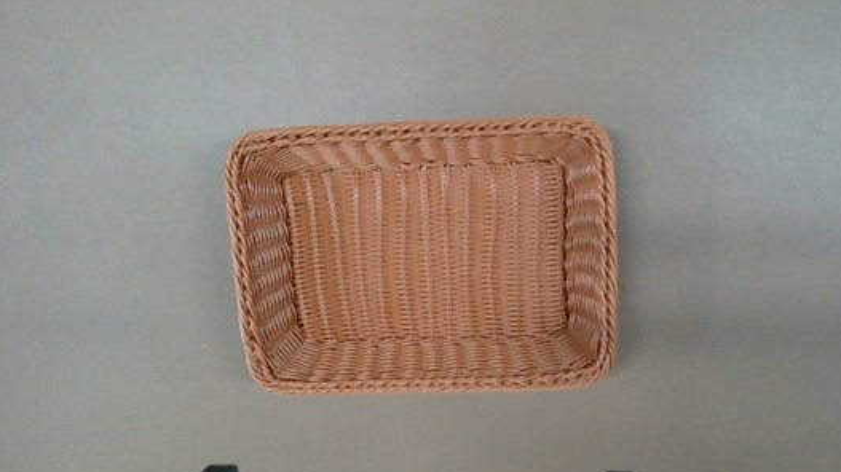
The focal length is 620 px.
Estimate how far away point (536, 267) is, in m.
0.613
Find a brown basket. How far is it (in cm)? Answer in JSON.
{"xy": [412, 255], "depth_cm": 61.5}
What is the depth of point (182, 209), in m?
0.618
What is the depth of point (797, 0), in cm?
57.0
